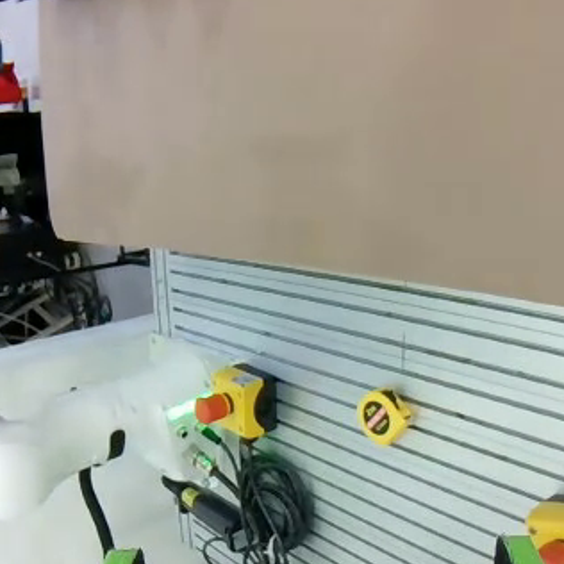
The real-world width of the tape measure is close to 6 cm.
